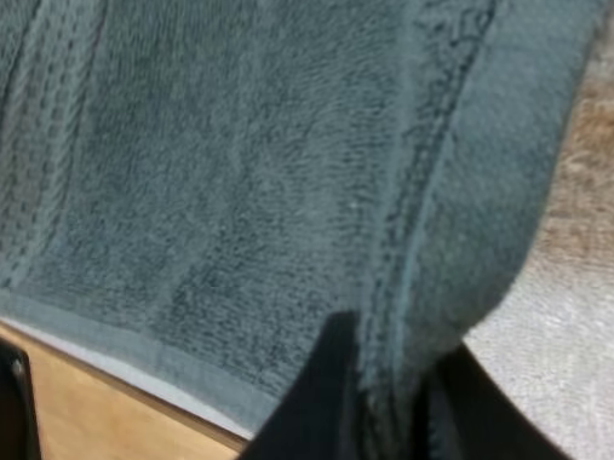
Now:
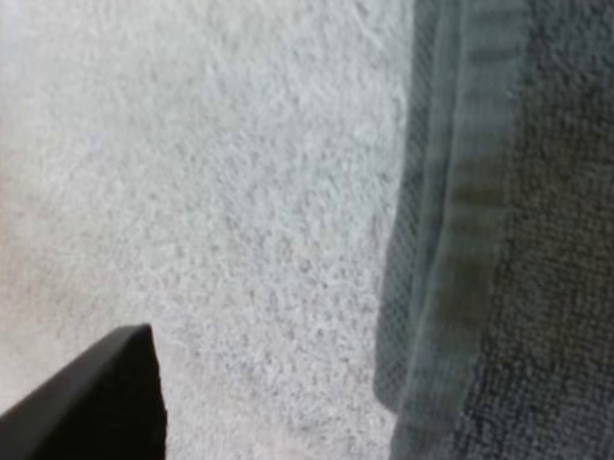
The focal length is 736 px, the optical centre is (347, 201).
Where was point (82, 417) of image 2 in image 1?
on the gripper
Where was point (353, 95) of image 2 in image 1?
out of view
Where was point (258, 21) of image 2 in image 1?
out of view
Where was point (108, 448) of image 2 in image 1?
on the gripper
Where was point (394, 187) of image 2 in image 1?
out of view
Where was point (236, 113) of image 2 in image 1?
out of view
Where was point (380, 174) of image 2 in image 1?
out of view
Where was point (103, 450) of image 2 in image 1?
on the gripper
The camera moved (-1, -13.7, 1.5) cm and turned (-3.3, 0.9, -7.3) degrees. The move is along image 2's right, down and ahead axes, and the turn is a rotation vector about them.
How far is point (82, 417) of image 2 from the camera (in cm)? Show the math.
In image 1: it moves with the camera, so can't triangulate
Estimated depth ≈ 8.2 cm
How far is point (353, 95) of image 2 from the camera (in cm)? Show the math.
In image 1: out of view, so can't triangulate
Estimated depth ≈ 20.3 cm
